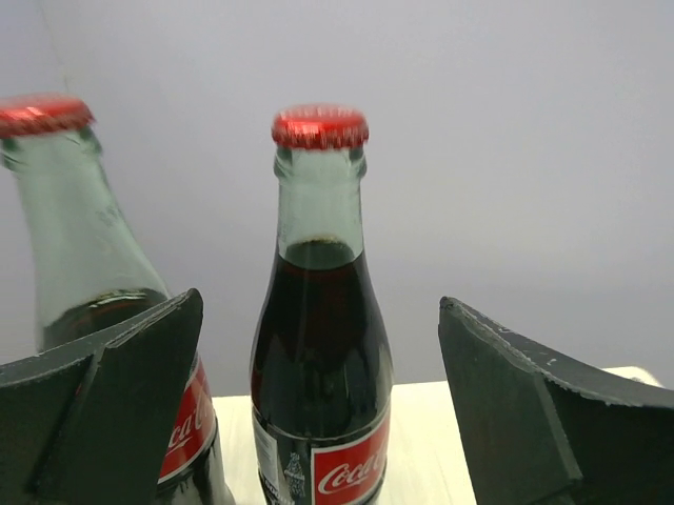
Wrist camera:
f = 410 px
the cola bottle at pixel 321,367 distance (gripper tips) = 0.022 metres
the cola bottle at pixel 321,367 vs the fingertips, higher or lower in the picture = lower
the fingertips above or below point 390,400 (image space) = above
